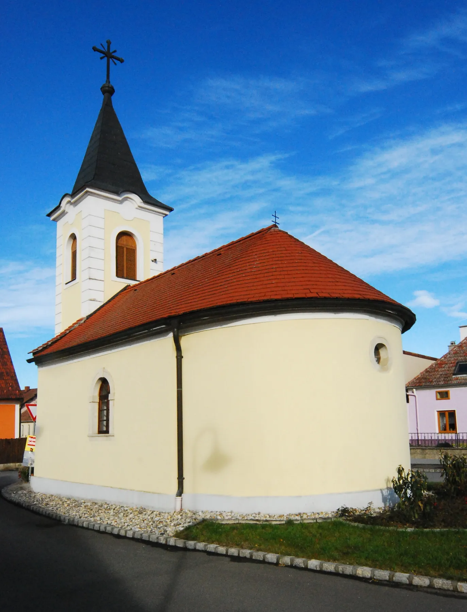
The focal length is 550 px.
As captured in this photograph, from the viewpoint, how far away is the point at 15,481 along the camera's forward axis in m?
21.2

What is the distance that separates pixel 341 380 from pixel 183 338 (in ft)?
12.1

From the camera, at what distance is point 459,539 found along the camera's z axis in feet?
26.9

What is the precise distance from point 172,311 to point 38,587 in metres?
6.91

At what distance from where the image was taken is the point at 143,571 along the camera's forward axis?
760cm

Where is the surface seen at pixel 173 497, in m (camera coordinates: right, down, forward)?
(-1.29, 4.13, 11.79)

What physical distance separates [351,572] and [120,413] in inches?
326

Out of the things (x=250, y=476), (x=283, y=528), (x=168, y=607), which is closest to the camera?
(x=168, y=607)

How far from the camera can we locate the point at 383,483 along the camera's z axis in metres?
11.5

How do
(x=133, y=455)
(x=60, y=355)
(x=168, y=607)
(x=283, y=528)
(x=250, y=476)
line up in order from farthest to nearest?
(x=60, y=355)
(x=133, y=455)
(x=250, y=476)
(x=283, y=528)
(x=168, y=607)

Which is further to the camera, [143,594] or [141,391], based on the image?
[141,391]

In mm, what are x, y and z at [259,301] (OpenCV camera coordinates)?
(536, -102, 11312)

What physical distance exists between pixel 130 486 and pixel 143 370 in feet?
9.19

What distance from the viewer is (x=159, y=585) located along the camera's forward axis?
6.93 meters

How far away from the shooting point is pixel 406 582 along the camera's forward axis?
6727mm

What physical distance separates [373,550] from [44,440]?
13.0m

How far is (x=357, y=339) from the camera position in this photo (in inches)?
466

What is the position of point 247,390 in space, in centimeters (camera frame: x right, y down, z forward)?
(30, 174, 1130)

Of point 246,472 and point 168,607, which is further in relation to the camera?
point 246,472

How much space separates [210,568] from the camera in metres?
7.64

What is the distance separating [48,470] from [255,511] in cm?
902

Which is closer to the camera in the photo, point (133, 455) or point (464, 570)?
point (464, 570)

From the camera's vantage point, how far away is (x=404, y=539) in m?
8.30
